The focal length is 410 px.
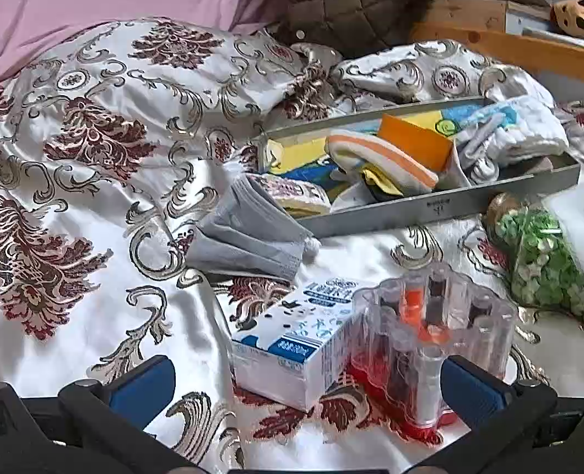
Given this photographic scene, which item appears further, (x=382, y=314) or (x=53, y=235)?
(x=53, y=235)

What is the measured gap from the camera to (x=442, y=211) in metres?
0.40

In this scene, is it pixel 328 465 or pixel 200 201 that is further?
pixel 200 201

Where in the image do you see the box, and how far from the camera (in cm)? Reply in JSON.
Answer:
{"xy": [286, 349], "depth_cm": 22.8}

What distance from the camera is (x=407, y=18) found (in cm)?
82.6

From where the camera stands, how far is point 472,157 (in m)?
0.41

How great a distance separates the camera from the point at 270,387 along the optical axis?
232 millimetres

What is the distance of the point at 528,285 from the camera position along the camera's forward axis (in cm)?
30.3

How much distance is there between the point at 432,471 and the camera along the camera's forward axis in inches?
2.27

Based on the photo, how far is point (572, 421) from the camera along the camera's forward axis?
7.4 cm

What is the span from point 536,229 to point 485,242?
68 mm

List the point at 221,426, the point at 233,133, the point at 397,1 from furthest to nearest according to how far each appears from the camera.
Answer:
the point at 397,1 > the point at 233,133 > the point at 221,426

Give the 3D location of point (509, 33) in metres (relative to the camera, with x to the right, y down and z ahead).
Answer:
(0.424, -0.412, 0.663)

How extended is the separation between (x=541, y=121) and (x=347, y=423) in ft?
1.24

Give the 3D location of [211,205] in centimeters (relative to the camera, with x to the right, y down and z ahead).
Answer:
(-8.9, -3.5, 45.2)

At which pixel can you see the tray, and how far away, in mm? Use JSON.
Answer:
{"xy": [441, 207], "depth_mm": 393}

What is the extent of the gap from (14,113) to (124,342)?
550mm

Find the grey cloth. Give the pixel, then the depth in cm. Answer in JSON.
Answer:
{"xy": [247, 239], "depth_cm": 31.9}

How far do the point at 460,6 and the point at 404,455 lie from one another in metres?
0.87

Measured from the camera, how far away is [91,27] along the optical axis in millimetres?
745
